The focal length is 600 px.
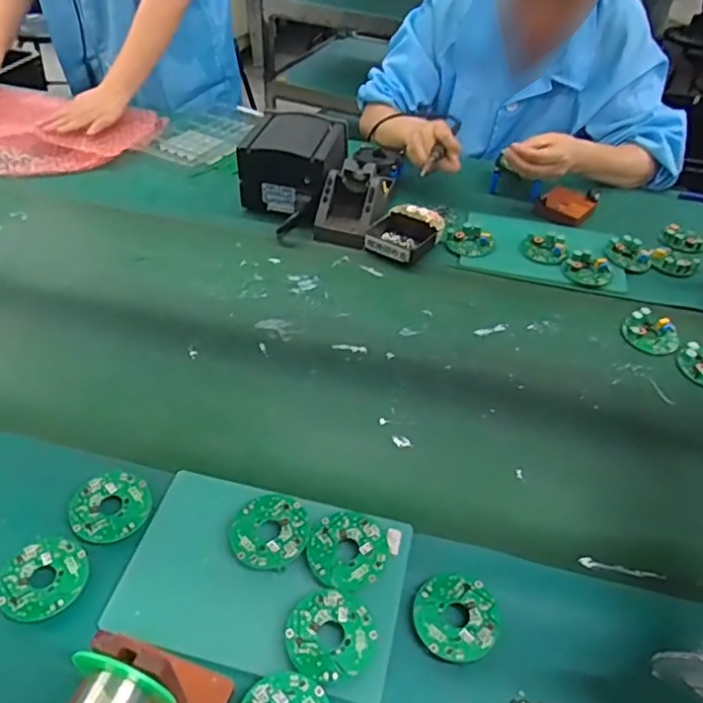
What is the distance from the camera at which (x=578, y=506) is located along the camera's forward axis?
1.806 feet

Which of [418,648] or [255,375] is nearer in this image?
[418,648]

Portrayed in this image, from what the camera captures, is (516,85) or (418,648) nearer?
(418,648)

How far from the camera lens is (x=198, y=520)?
508mm

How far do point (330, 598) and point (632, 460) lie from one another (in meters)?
0.33

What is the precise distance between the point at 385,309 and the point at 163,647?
443 mm

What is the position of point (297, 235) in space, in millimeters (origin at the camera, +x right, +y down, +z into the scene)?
(-74, -160, 819)

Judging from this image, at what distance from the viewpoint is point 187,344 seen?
2.215 ft

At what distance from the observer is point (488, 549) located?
507 millimetres

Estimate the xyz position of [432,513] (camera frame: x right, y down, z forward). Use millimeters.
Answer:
(76, 152, 558)

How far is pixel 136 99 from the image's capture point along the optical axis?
1115 mm

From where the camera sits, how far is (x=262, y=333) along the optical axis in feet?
2.29

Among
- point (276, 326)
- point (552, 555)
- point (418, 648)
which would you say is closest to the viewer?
point (418, 648)

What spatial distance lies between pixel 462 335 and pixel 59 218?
581 mm

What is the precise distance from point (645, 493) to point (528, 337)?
22.2 centimetres

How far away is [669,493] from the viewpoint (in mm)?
555

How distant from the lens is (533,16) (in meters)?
0.90

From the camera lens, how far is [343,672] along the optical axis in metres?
0.42

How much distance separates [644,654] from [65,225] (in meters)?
0.83

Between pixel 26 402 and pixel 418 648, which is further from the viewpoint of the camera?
pixel 26 402

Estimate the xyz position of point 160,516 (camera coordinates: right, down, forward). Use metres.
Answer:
(-0.164, 0.142, 0.511)

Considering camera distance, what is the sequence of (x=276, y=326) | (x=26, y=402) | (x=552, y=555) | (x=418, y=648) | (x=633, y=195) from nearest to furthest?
(x=418, y=648) < (x=552, y=555) < (x=26, y=402) < (x=276, y=326) < (x=633, y=195)

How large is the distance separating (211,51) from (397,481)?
97.5 cm
